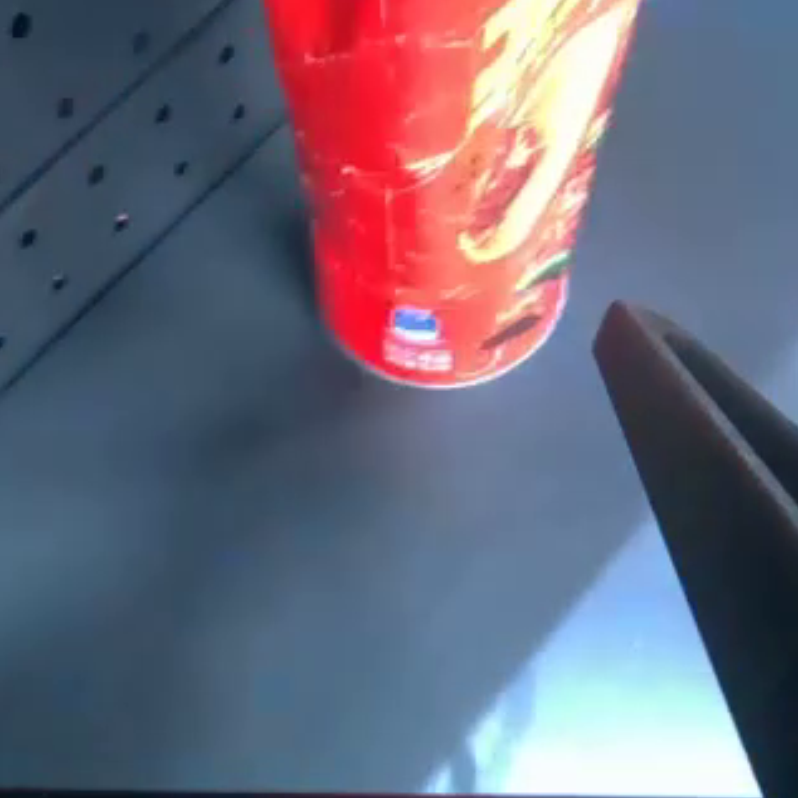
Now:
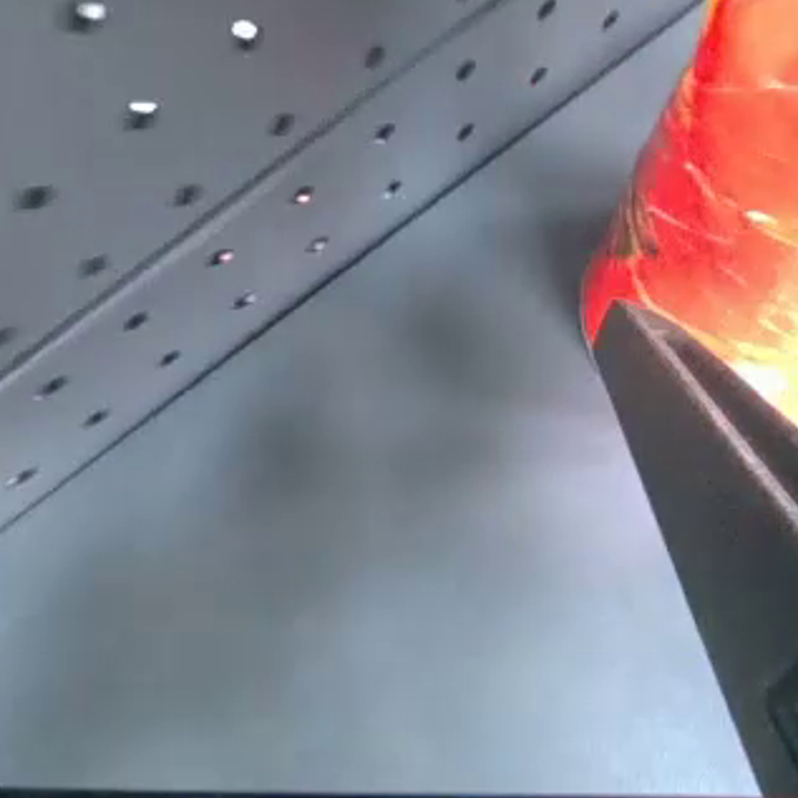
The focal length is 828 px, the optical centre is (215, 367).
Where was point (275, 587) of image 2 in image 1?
[104, 552]
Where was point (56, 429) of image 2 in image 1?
out of view
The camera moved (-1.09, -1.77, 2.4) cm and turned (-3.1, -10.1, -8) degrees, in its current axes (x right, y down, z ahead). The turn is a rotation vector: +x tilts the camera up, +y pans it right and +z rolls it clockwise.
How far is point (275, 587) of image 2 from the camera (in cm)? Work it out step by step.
Match in image 1: (104, 552)
Lens distortion: small
Corrected for the turn = (104, 552) rotated by (3.1, 10.1, 8) degrees = (230, 497)
Disparity in y = 497 - 587 = -90 px
Pixels from centre = 497 - 367 = 130 px
Depth = (focal length · move down - pixels from centre · move ahead) / disparity = (828 · (-1.77) - 130 · 2.4) / (-90) = (-1465.56 - 312) / (-90) = -1777.56 / (-90) = 19.8 cm
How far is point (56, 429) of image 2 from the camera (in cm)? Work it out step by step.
Match in image 1: out of view, so can't triangulate
Estimated depth ≈ 20.3 cm
